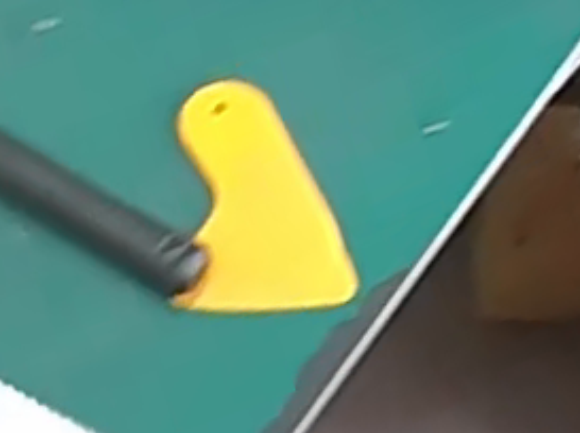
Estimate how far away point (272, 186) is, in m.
0.49
